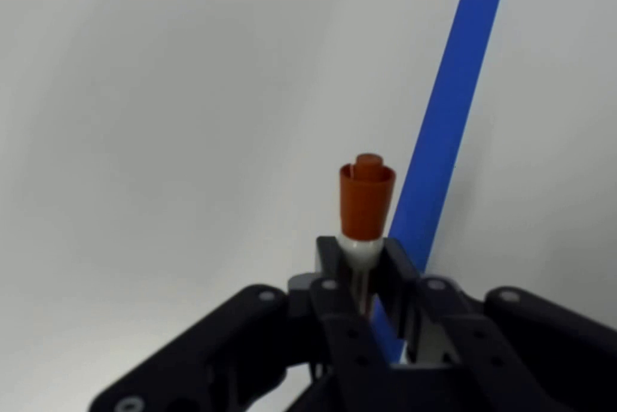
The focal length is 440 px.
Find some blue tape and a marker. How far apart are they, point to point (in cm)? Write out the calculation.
Blue tape: at (438, 141), depth ≈ 25.5 cm
Marker: at (366, 177), depth ≈ 14.6 cm
Gap across the image ≈ 7.1 cm
Depth gap = 25.5 - 14.6 = 10.9 cm
Straight-line distance = √(gap across the image² + depth gap²) = √(7.1² + 10.9²) = 13.0 cm
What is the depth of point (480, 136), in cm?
25.2
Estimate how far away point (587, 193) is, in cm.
23.5
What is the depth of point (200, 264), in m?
0.252
